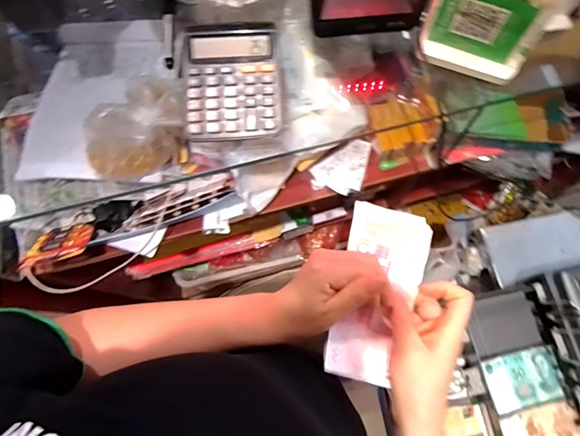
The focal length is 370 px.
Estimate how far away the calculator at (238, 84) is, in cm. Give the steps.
Edge pixels: (231, 28), (231, 141)
Actual size: about 13.9 cm
Size in the image = 141 - 28 = 113 px
Depth = focal length * actual size / size in the image = 370 * 13.9 / 113 = 45.5 cm
